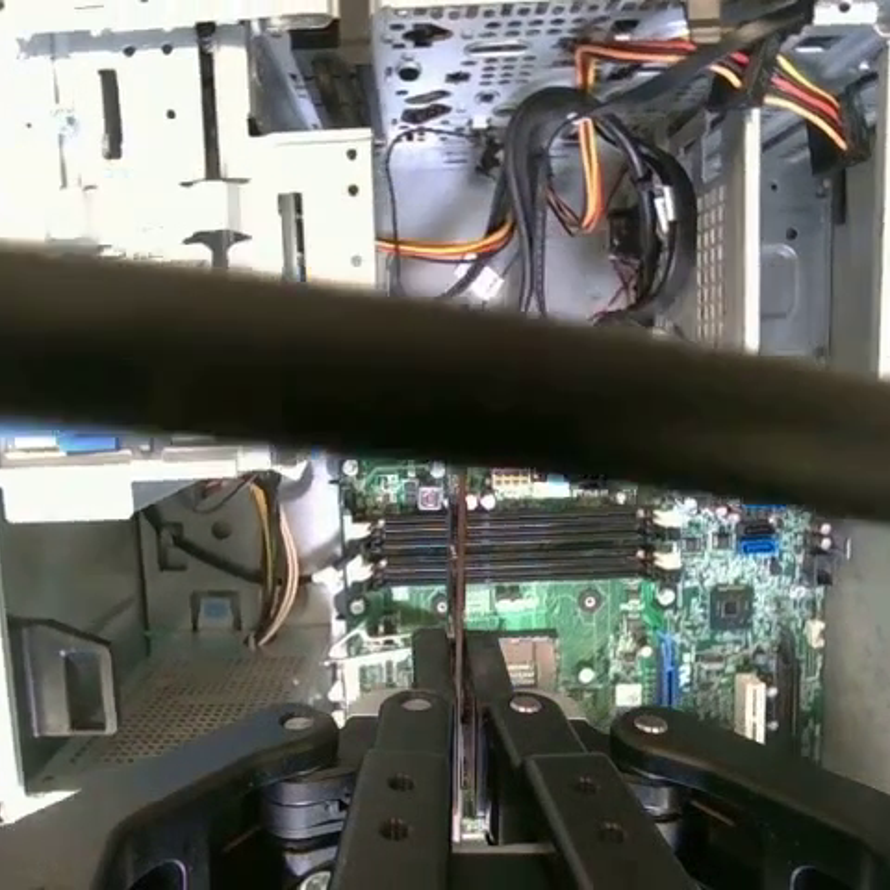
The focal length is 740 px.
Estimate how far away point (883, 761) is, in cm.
33.3
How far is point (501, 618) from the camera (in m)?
0.376
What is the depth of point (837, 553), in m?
0.356
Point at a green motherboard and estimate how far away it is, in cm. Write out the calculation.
Location: (625, 597)
Endpoints: (359, 575), (824, 633)
Span in the image = √((824 − 359)² + (633 − 575)²) = 469 px
Real span ≈ 23.7 cm
Distance from the camera = focal length × real span ÷ span in the image = 740 × 23.7 ÷ 469 = 37.4 cm
